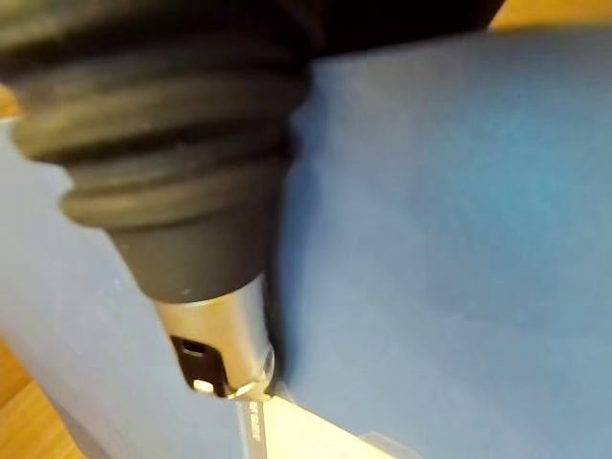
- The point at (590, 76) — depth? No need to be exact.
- About 0.08 m.
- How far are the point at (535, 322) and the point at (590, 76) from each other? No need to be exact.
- About 0.09 m.
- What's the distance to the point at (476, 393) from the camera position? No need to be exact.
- About 0.14 m.
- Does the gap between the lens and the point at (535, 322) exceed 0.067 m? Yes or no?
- Yes.
